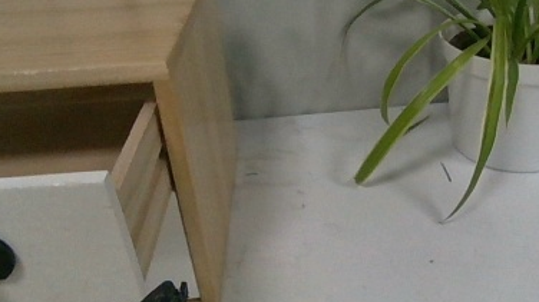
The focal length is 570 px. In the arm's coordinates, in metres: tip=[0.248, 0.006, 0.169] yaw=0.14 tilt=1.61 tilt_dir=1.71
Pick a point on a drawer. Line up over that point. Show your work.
Drawer: at (29, 242)
Where the gripper would land: below the image
Gap right in the image ≈ -0.166 m
Gap up in the image ≈ 0.147 m
Image right, in the arm's axes = (cos(yaw), sin(yaw)) = (cos(0.14), sin(0.14)) = (0.990, 0.140)
Image up, in the arm's axes = (-sin(yaw), cos(yaw)) = (-0.140, 0.990)
Move = gap right × image right + gap up × image up = -0.166 × (0.990, 0.140) + 0.147 × (-0.140, 0.990) = (-0.185, 0.122) m
Goal = tip + move = (0.248, 0.006) + (-0.185, 0.122) = (0.063, 0.128) m
Length of the move = √((-0.185)² + 0.122²) = 0.222 m
Lined up before the move (within 0.02 m)? 0.222 ≥ 0.02, so no
